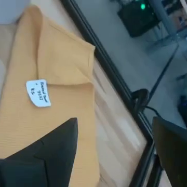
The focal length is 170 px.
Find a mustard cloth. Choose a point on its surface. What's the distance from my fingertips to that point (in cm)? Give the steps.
Where the fingertips would meet: pixel (115, 123), depth ≈ 10.9 cm
Mustard cloth: pixel (36, 104), depth ≈ 27.9 cm
Ahead = object depth - fingertip depth = 27.9 - 10.9 = 17.0 cm
Right of the fingertips ≈ -11.4 cm
Down from the fingertips ≈ -0.2 cm
Total distance = √(ahead² + right² + down²) = √(17.0² + (-11.4)² + (-0.2)²) = 20.5 cm
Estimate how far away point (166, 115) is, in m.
2.753
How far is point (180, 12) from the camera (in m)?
2.841
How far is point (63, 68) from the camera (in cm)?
33.3
